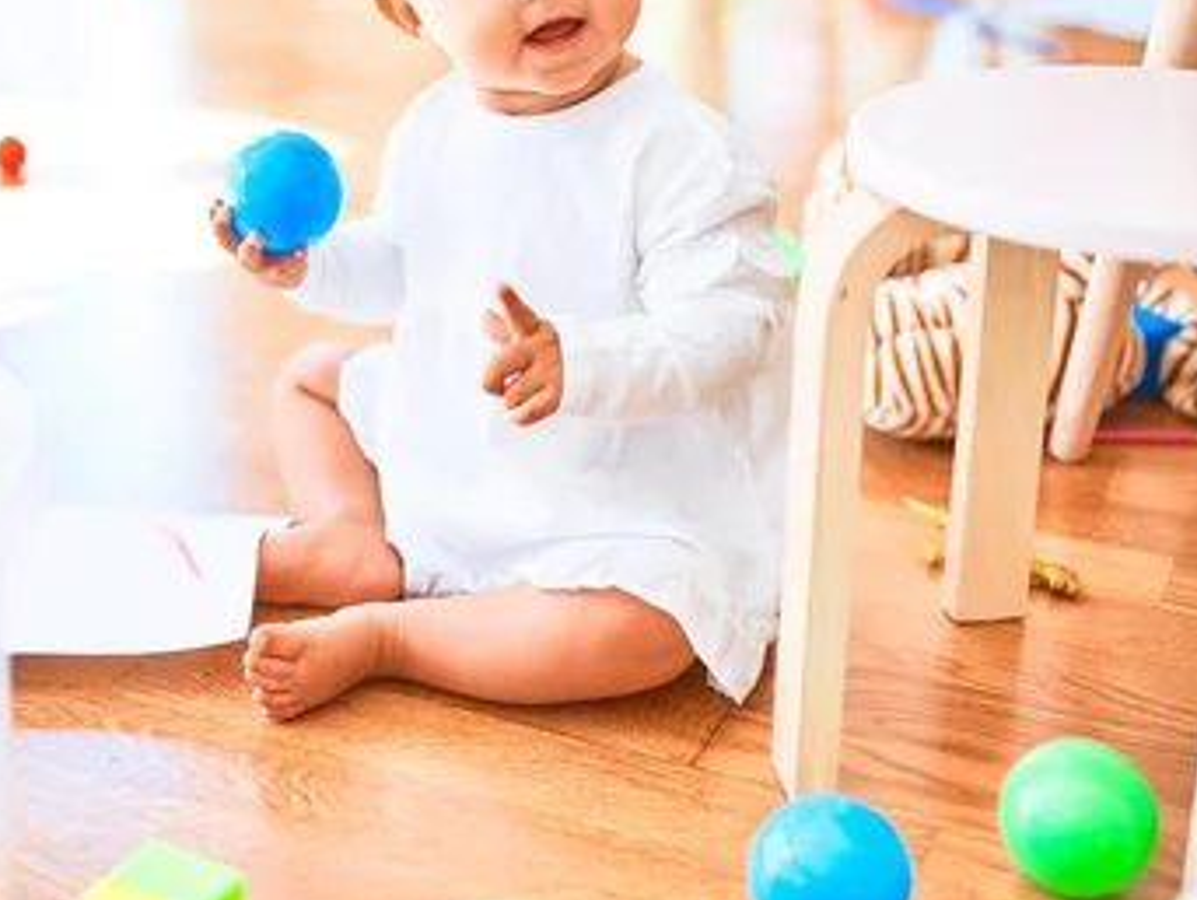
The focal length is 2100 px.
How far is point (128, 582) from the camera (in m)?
1.118
